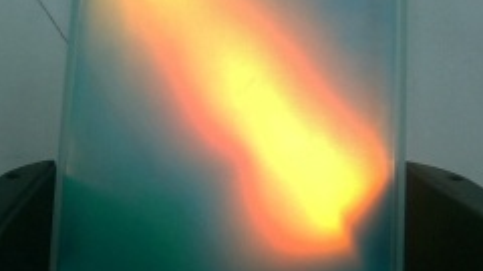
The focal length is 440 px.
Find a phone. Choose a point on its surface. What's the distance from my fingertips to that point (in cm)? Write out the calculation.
Where the fingertips would meet: at (219, 191), depth ≈ 11.2 cm
Phone: at (228, 261), depth ≈ 8.3 cm
Forward = object depth − fingertip depth = 8.3 − 11.2 = -2.9 cm
Right of the fingertips ≈ 0.0 cm
Down from the fingertips ≈ 1.2 cm
Straight-line distance = √(forward² + right² + down²) = √((-2.9)² + 0.0² + 1.2²) = 3.1 cm
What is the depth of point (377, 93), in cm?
8.8
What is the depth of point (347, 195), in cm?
8.5
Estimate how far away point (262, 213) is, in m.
0.084
